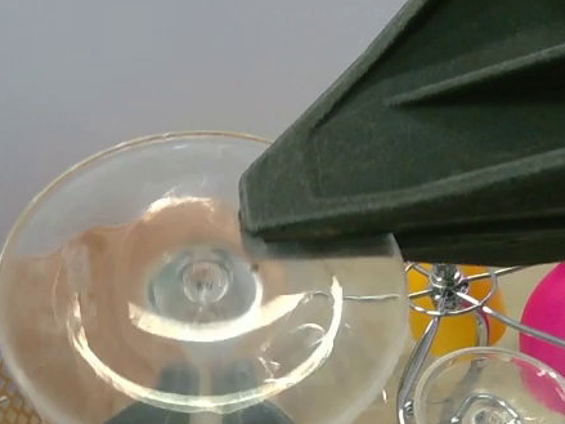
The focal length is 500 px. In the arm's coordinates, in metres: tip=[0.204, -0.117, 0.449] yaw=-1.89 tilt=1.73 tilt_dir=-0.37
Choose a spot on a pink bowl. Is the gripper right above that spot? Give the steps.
Pink bowl: pixel (552, 312)
Spot straight below the gripper: (213, 363)
Error right in the image ≈ 0.184 m
Error up in the image ≈ 0.156 m
Image right, in the arm's axes = (cos(yaw), sin(yaw)) = (cos(-1.89), sin(-1.89)) = (-0.314, -0.949)
Image up, in the arm's axes = (-sin(yaw), cos(yaw)) = (0.949, -0.314)
Move = error right × image right + error up × image up = 0.184 × (-0.314, -0.949) + 0.156 × (0.949, -0.314) = (0.090, -0.224) m
Target = tip + move = (0.204, -0.117) + (0.090, -0.224) = (0.294, -0.341) m
Length of the move = √(0.090² + (-0.224)²) = 0.241 m
Lined up (within 0.02 m)? 0.241 ≥ 0.02, so no
